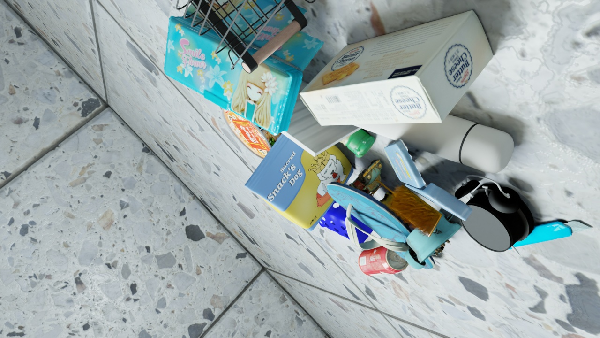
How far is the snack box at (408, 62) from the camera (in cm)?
49.4
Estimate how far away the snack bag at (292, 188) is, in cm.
77.0
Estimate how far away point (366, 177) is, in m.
0.755
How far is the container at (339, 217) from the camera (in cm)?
91.4
